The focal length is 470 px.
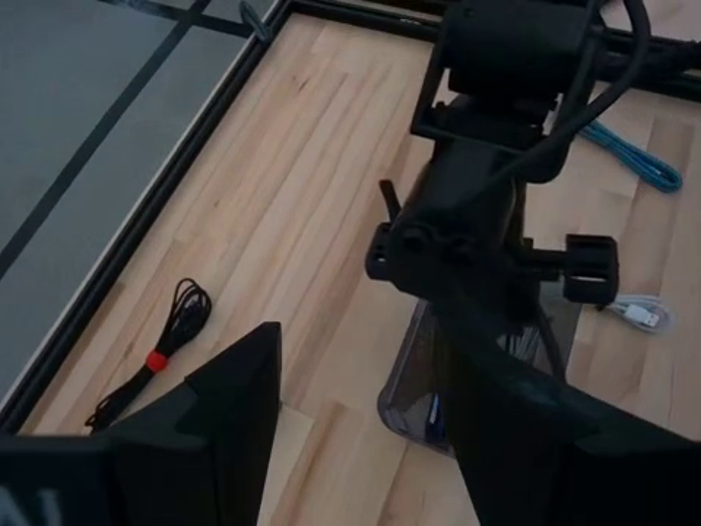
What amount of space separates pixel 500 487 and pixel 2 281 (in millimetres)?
2046

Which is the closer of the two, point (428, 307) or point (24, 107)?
point (428, 307)

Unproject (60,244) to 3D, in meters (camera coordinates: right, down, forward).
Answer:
(-1.086, -0.069, 1.695)

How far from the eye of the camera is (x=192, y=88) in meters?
1.975

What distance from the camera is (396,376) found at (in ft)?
1.635

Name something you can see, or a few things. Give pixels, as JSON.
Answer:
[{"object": "red tie", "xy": [154, 355]}]

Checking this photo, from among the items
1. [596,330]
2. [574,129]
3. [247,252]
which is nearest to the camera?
[574,129]

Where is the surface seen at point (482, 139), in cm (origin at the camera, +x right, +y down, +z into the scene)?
(7.1, -6.6, 26.0)

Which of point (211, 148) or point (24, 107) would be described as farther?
point (24, 107)

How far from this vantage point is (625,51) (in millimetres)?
649

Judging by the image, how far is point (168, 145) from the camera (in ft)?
6.093

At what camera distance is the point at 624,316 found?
1.656 feet

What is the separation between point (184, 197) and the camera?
2.002ft

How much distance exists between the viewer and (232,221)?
590mm

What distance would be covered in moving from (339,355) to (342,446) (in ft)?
0.303

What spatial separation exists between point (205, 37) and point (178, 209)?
1.819 meters

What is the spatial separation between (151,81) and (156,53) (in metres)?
0.167

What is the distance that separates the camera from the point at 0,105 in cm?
201.6
